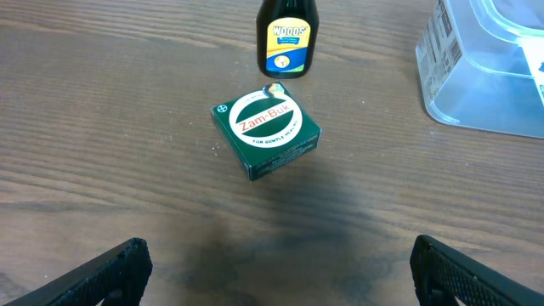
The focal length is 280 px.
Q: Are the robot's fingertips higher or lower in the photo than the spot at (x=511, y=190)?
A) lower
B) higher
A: A) lower
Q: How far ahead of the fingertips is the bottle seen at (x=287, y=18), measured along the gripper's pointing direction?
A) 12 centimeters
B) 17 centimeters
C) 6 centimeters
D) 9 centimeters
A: B) 17 centimeters
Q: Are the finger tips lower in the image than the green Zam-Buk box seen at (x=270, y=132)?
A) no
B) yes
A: B) yes
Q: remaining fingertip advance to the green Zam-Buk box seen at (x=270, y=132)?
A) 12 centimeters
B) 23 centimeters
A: A) 12 centimeters
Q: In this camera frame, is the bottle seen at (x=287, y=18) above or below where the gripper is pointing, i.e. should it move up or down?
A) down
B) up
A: B) up
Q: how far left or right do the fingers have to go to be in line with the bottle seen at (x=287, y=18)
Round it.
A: 1 centimeter right
